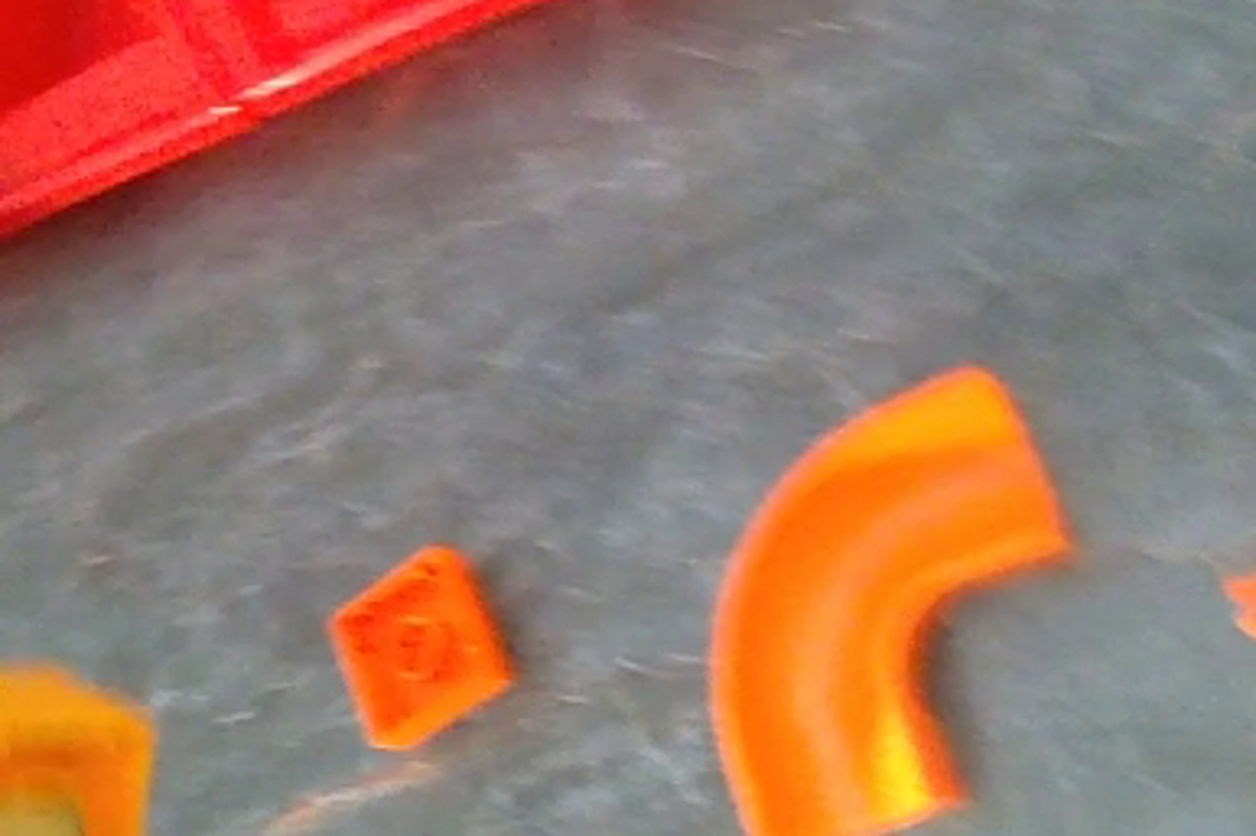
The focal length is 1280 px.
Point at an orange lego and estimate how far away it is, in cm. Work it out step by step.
Location: (421, 652)
Opposite edges: (388, 576), (449, 724)
Apparent size = sqrt((449 - 388)^2 + (724 - 576)^2) = 160 px
Real size ≈ 3.4 cm
Depth = focal length * real size / apparent size = 1280 * 3.4 / 160 = 27.2 cm
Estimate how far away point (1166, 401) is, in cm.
20.9
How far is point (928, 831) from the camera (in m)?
0.214
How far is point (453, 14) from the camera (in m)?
0.281
